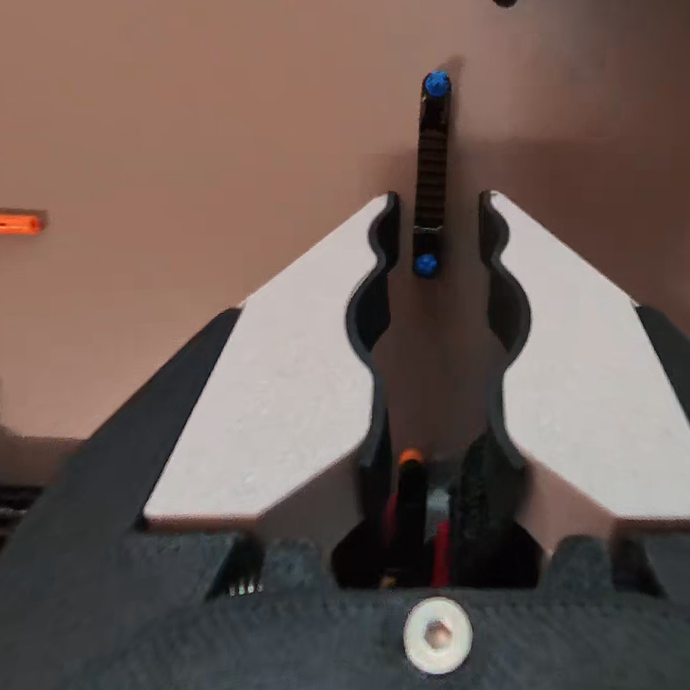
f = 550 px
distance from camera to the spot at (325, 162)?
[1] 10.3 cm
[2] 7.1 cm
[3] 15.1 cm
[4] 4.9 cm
3
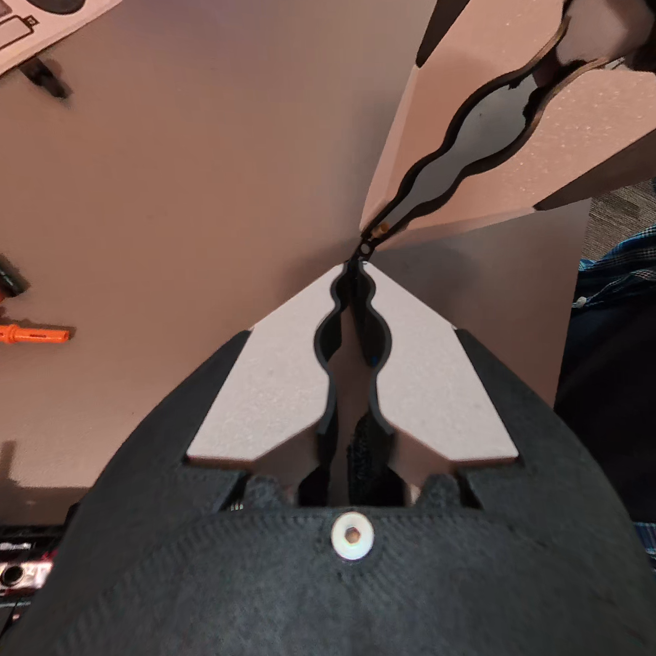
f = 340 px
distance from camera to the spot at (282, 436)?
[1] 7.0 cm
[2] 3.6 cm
1
